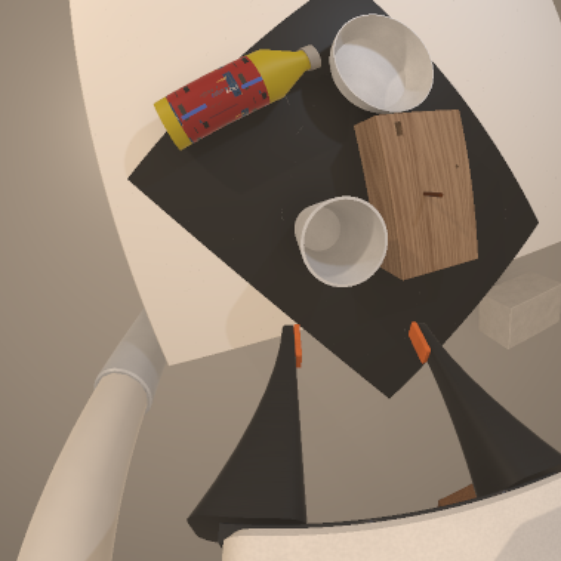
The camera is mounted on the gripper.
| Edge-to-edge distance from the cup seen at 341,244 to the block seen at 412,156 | 34 mm |
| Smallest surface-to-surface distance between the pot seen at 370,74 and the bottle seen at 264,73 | 12 mm |
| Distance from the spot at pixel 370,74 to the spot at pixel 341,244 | 229 mm |
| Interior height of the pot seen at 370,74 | 50 mm |
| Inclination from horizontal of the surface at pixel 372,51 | 0 degrees |
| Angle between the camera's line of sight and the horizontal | 73 degrees |
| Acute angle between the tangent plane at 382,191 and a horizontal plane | 90 degrees |
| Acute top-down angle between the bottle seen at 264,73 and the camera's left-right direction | 28 degrees |
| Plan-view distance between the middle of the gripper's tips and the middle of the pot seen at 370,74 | 250 mm |
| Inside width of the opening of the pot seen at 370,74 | 127 mm |
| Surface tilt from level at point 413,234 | 0 degrees |
